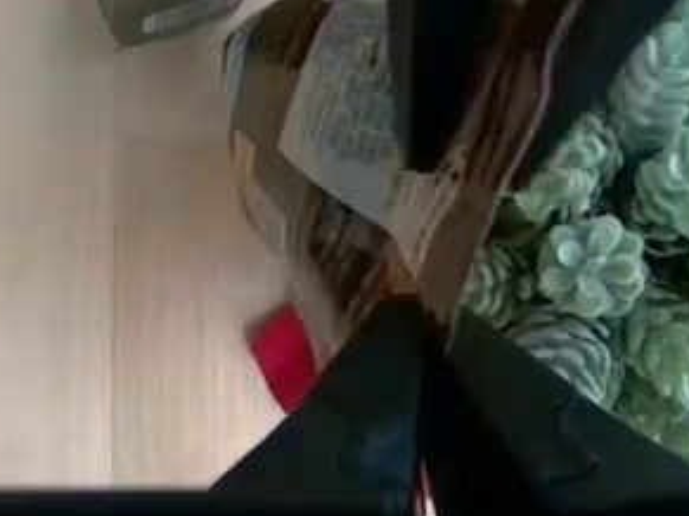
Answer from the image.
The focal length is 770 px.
### Could you tell me how far apart point (567, 95) and the flat brown-and-orange spice packet at pixel (353, 126) really are in cm?
4.7 cm

### Find the distance between the flat brown-and-orange spice packet at pixel (353, 126) and the camera. (in cm)
13.2 cm

### What is the true 3D distance from point (290, 221) to point (647, 50) in cm?
7.5 cm

### I'm wondering how far point (583, 209) is from point (512, 261). (in cm)
2.2 cm

